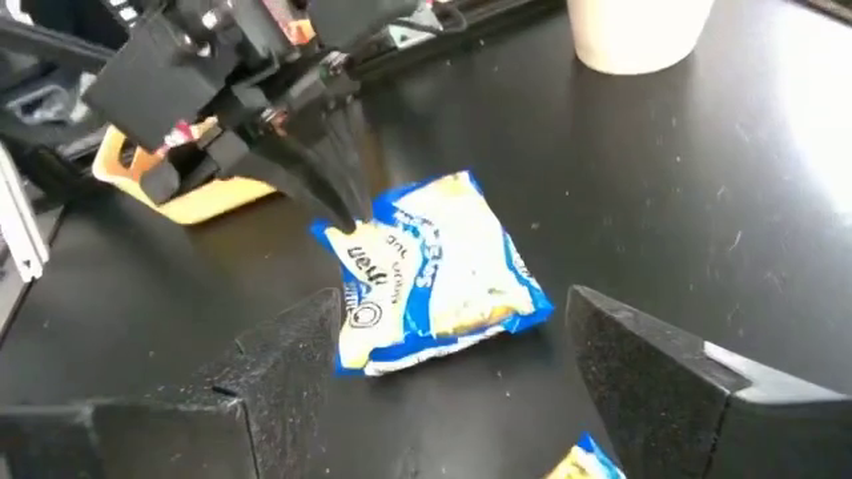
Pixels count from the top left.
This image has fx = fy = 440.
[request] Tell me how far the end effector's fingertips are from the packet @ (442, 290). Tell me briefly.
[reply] Approximately 124 mm.
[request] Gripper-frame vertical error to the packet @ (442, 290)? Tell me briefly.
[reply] It's 53 mm down.
